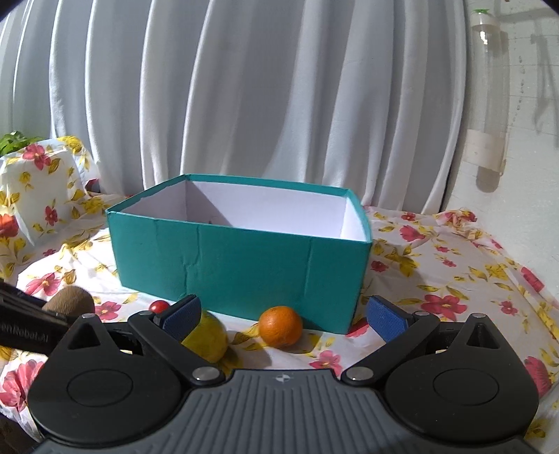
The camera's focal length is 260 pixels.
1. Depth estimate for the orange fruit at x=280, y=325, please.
About 0.223 meters.
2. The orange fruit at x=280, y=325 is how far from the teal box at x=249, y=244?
About 0.077 meters.
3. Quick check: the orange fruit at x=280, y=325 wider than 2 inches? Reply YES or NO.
NO.
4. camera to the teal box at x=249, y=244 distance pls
About 0.229 meters.
